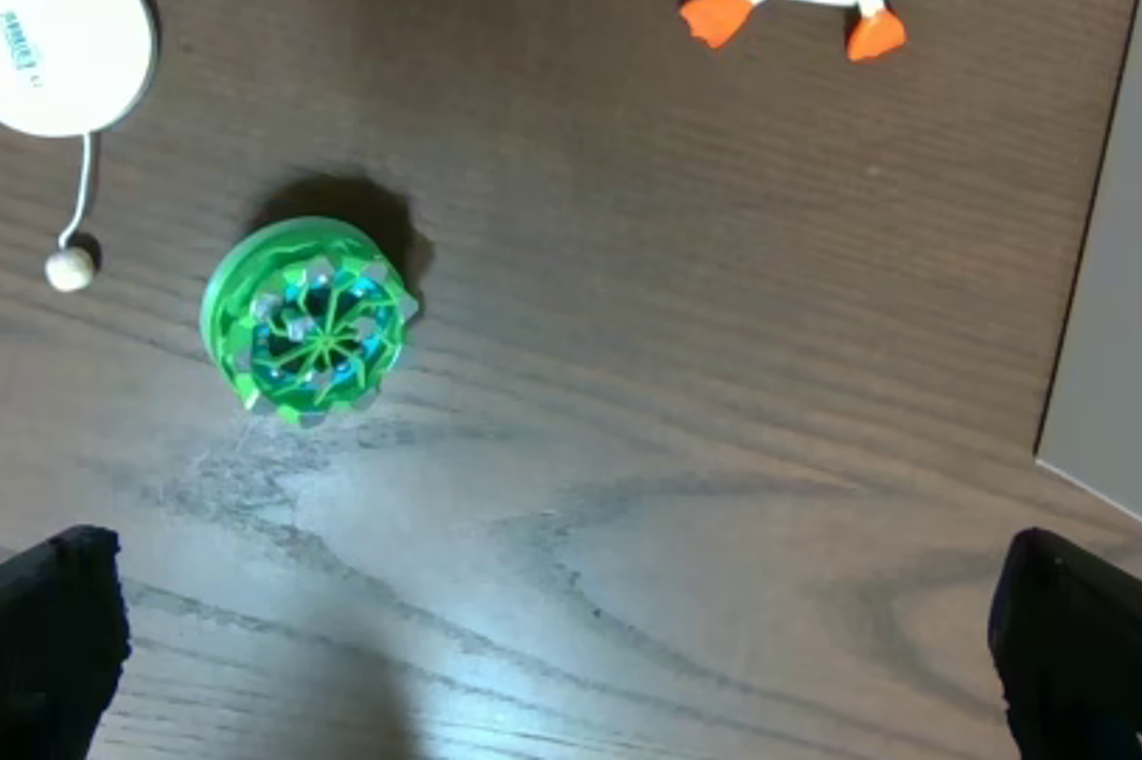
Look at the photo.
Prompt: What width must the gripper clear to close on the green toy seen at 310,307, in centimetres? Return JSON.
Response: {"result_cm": 4.8}

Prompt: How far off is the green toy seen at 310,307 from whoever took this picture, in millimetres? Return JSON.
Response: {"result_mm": 229}

